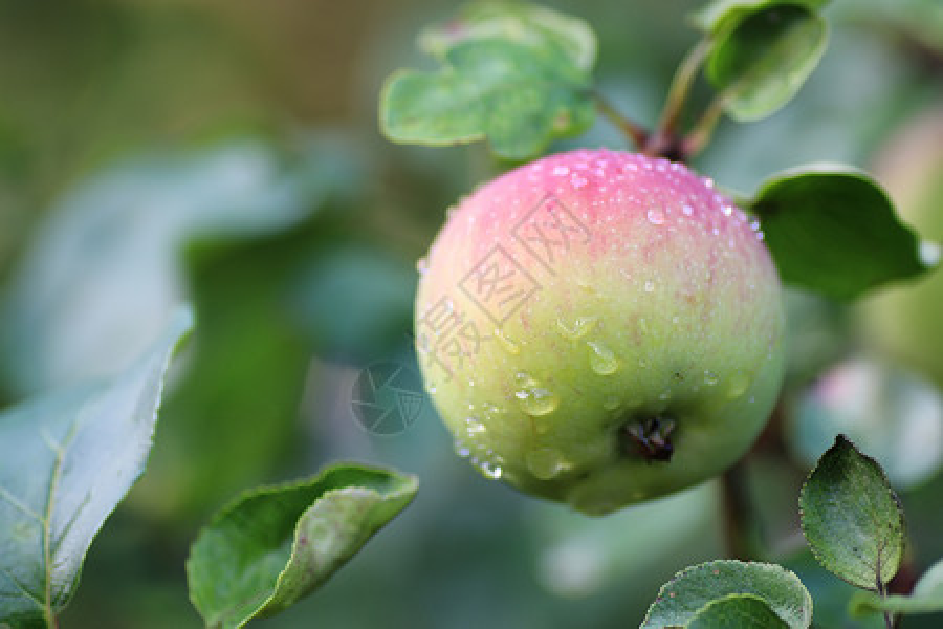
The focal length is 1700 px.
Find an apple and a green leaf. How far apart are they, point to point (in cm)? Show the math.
Apple: pixel (600, 330), depth: about 29.4 cm
Green leaf: pixel (491, 95), depth: about 33.8 cm
Gap in the image plane: about 5.0 cm
Depth gap = 33.8 - 29.4 = 4.4 cm
Total distance = sqrt(gap in the image plane^2 + depth gap^2) = sqrt(5.0^2 + 4.4^2) = 6.7 cm
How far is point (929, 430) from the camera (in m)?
0.413
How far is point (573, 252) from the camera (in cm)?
29.9
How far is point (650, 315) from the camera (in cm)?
29.6
